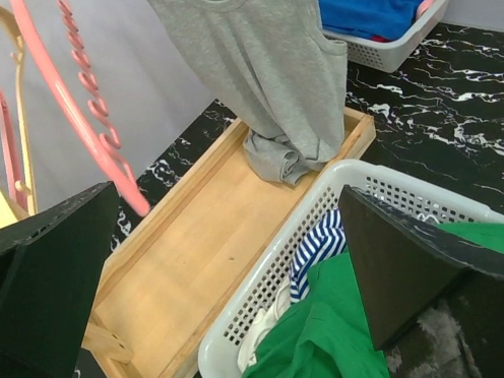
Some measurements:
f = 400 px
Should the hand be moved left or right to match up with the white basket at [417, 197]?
Right

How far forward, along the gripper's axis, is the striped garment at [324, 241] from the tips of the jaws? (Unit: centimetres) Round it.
14 cm

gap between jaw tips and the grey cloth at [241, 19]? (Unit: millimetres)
418 mm

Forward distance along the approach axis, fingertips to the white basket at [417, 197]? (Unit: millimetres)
195 mm

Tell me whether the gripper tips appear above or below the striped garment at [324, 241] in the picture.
Above

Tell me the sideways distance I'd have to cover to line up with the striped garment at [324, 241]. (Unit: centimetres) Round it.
Right by 12 cm

